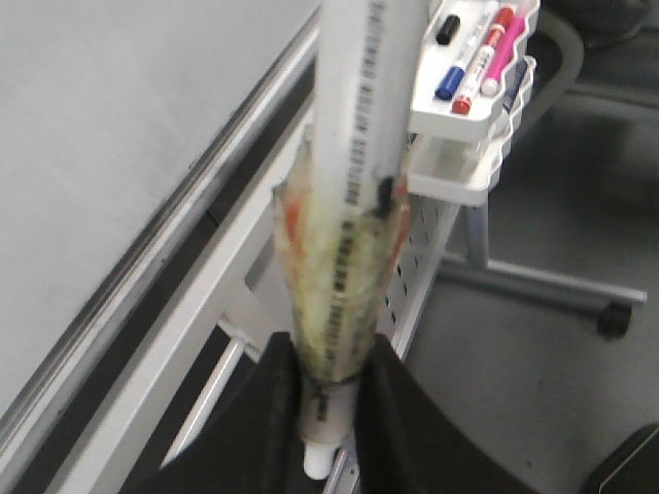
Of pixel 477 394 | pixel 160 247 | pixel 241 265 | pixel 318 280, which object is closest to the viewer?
pixel 318 280

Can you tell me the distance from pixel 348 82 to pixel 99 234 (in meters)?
0.15

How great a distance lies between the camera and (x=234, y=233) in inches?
10.57

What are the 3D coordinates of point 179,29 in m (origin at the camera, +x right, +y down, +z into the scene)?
(-0.060, -0.079, 0.204)

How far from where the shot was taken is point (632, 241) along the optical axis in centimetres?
98.9

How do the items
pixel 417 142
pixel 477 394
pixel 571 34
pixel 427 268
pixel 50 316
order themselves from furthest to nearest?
1. pixel 477 394
2. pixel 571 34
3. pixel 427 268
4. pixel 417 142
5. pixel 50 316

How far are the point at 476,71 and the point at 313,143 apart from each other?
393 millimetres

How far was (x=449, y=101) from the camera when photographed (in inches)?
16.62

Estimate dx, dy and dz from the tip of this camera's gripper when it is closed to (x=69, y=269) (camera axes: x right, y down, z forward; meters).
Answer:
(-0.092, -0.018, 0.066)

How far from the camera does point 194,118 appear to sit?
0.726ft

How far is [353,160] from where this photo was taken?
0.246ft

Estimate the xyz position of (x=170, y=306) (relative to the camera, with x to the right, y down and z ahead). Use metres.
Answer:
(-0.076, 0.038, 0.243)

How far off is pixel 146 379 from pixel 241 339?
6.6 cm

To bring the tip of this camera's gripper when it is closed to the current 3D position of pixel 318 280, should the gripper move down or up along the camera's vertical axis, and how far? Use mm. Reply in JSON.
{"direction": "up", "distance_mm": 24}

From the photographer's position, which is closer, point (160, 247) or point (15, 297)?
point (15, 297)

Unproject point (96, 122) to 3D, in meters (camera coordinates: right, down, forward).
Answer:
(-0.082, -0.036, 0.179)

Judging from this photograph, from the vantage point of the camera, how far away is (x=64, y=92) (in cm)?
16.7

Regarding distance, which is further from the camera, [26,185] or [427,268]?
[427,268]

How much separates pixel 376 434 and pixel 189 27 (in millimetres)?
181

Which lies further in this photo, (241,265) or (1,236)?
(241,265)

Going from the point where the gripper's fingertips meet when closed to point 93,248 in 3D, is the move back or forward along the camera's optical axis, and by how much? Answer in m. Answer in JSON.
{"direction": "forward", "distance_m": 0.073}

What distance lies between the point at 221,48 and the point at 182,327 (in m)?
0.13

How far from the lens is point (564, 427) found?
826mm

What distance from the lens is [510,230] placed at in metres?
1.06

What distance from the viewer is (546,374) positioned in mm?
877

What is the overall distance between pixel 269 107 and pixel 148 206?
8.8cm

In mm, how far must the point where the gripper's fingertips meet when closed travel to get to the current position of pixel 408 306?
515
